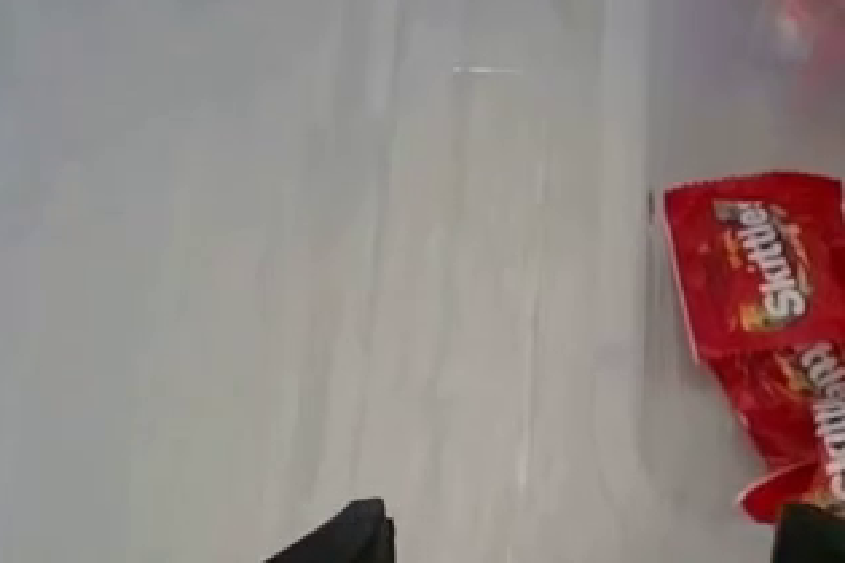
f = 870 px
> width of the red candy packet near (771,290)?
0.064 m
